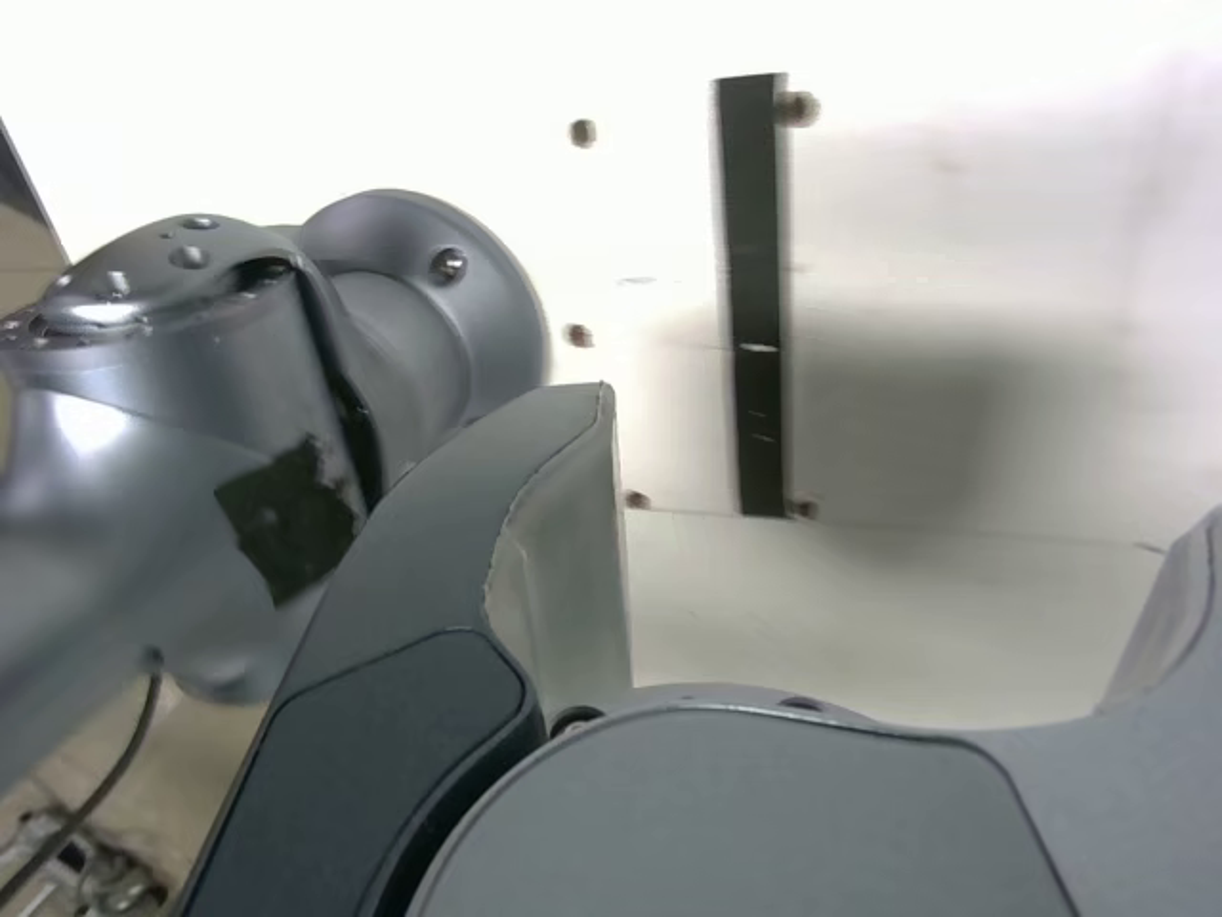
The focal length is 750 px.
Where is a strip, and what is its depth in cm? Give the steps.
Position in the image: (755, 287)
Edges: (747, 77), (759, 514)
Apparent span = sqrt((759 - 747)^2 + (514 - 77)^2) = 437 px
Actual span: about 14.7 cm
Depth = focal length * actual span / apparent span = 750 * 14.7 / 437 = 25.2 cm
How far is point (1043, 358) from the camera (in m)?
0.222
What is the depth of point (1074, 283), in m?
0.209
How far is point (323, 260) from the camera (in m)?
0.246
